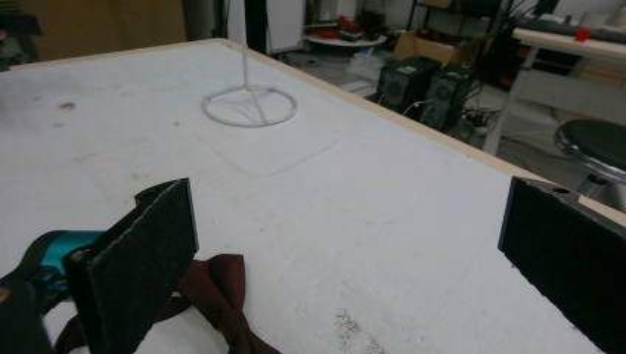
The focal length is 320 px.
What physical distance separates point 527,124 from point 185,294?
2397 millimetres

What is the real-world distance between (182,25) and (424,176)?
6.238 feet

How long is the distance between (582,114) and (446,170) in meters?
1.679

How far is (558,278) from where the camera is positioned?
0.076 m

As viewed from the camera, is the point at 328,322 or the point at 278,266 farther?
the point at 278,266

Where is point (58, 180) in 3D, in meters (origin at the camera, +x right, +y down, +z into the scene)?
(-0.250, 0.004, 0.313)

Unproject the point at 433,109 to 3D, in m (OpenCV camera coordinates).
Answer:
(0.660, -0.365, 1.754)

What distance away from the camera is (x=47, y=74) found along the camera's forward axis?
1.681 ft

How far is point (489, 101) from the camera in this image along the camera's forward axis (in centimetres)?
231.5

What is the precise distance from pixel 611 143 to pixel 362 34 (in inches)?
95.70

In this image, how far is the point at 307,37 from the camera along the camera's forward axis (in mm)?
2820

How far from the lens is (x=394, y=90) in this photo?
1648 millimetres

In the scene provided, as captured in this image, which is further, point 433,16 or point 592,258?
point 433,16

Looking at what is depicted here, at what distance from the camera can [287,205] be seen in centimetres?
31.0

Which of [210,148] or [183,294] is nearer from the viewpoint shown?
[183,294]

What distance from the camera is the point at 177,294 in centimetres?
22.6

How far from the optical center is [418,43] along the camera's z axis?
2.484 meters

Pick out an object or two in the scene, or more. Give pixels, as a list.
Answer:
- bow tie [214, 295]
